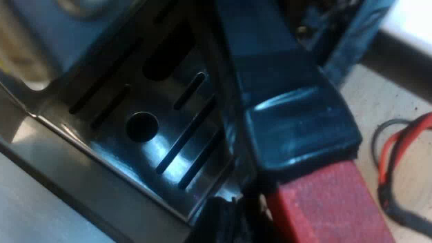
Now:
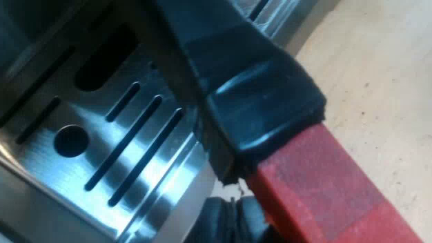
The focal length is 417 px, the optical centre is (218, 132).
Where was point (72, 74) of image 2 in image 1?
[140, 64]
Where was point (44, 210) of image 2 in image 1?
[118, 192]
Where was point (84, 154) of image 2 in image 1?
[154, 140]
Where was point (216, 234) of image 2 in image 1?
on the gripper
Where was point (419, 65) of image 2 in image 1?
out of view
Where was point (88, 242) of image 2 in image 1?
[160, 223]
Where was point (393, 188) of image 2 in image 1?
out of view
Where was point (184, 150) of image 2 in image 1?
hidden
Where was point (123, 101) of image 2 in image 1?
[189, 91]
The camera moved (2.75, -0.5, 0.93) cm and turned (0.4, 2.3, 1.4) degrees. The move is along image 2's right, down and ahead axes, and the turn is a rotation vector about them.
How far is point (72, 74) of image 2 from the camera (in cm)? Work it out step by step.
In image 1: (140, 64)
Lens distortion: small
Without the rotation = (140, 64) rotated by (-0.4, -2.3, -1.4) degrees = (121, 69)
Shift in x = 121 − 72 = 49 px
Pixels from centre = 121 − 218 = -97 px
Depth = (focal length × move right − pixels from centre × move ahead) ÷ shift = (417 × 2.75 − (-97) × 0.93) ÷ 49 = (1146.75 − (-90.21)) ÷ 49 = 1236.96 ÷ 49 = 25.2 cm
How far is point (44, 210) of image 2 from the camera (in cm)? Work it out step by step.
In image 1: (118, 192)
Lens distortion: small
Without the rotation = (118, 192) rotated by (-0.4, -2.3, -1.4) degrees = (102, 198)
Shift in x = 102 − 44 = 58 px
Pixels from centre = 102 − 218 = -116 px
Depth = (focal length × move right − pixels from centre × move ahead) ÷ shift = (417 × 2.75 − (-116) × 0.93) ÷ 58 = (1146.75 − (-107.88)) ÷ 58 = 1254.63 ÷ 58 = 21.6 cm
